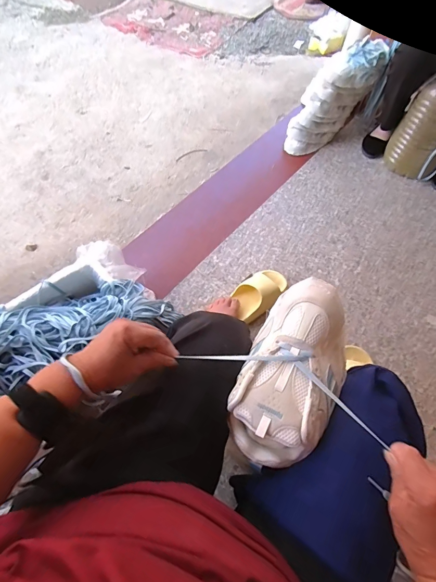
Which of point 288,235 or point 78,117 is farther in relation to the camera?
point 78,117

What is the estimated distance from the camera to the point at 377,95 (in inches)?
47.53

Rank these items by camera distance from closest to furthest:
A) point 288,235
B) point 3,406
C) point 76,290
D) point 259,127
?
point 3,406 < point 76,290 < point 288,235 < point 259,127

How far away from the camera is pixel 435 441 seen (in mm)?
811

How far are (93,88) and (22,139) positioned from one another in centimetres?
41.6

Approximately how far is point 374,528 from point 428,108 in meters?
1.170

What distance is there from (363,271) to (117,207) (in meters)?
0.835

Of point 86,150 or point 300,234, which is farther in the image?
point 86,150

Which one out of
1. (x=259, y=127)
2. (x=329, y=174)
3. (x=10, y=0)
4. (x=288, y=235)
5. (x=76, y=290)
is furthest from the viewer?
(x=10, y=0)

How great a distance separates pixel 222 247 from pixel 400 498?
0.823 m

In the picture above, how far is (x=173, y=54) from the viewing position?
173.0 cm

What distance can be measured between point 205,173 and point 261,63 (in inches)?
34.03

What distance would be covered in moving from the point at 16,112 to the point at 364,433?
5.798 feet

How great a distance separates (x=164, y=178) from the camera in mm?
1228

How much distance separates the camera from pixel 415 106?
1.079 m

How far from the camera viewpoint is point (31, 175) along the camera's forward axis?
1.281 m

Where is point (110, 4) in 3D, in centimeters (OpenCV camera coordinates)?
(-61.3, -162.4, 193.1)

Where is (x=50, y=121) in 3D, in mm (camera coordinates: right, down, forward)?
(-706, -715, 1435)

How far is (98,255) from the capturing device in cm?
85.1

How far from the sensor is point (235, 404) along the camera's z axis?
0.415 meters

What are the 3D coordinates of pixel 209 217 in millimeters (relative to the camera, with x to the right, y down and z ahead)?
(-28, -239, 1111)

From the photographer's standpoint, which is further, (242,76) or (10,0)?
(10,0)

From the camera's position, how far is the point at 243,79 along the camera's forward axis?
1587 mm
